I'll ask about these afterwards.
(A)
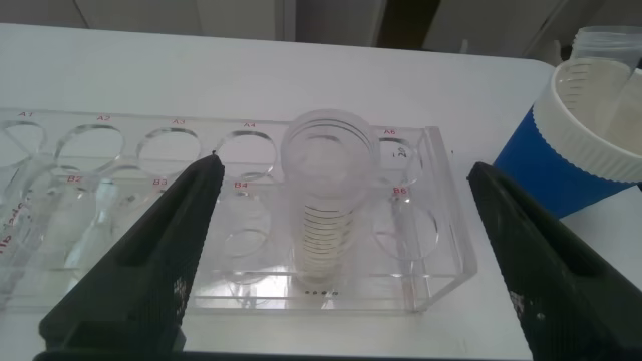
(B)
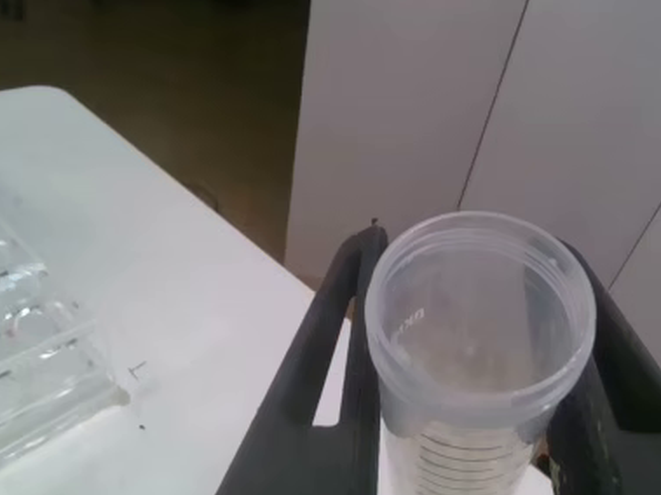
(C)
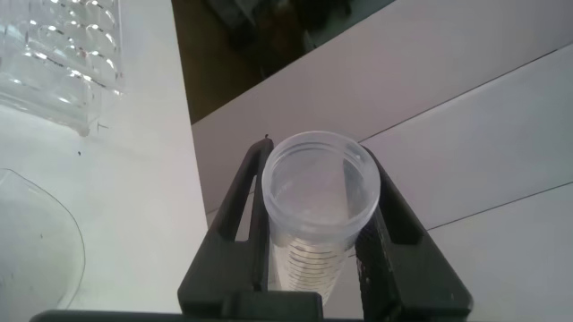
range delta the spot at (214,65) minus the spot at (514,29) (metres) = 1.63
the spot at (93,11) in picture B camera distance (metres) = 2.86
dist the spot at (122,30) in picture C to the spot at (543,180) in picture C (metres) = 1.13
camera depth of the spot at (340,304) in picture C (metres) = 0.91
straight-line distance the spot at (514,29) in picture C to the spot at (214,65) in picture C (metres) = 2.19
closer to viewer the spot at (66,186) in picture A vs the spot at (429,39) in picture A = spot at (66,186) in picture A
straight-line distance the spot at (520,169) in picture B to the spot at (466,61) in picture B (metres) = 0.25
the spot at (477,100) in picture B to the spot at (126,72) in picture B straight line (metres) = 1.72
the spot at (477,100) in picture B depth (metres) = 1.18
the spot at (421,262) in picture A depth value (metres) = 0.14
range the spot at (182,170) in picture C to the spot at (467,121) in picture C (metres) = 1.00
